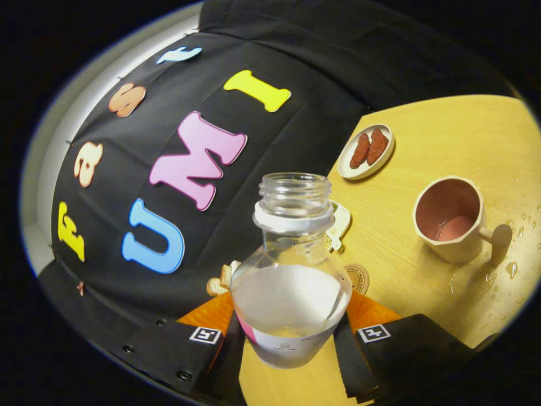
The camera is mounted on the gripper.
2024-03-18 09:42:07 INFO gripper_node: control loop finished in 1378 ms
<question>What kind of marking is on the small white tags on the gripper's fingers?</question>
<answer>Each tag has a black and white square pattern, like a printed marker code.</answer>
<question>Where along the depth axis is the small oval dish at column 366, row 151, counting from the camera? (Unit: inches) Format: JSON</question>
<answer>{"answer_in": 17.5}</answer>
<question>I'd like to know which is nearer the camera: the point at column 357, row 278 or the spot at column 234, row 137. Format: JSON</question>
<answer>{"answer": "point at column 357, row 278"}</answer>
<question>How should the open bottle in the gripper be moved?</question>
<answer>Keep it upright and move it slowly, since it has no cap and its contents could spill.</answer>
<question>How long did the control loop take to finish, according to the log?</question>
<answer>The control loop took 1378 ms to finish.</answer>
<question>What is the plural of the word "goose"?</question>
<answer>The plural of "goose" is "geese".</answer>
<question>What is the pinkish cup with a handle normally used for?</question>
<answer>It is normally used for drinking things like coffee, tea or water.</answer>
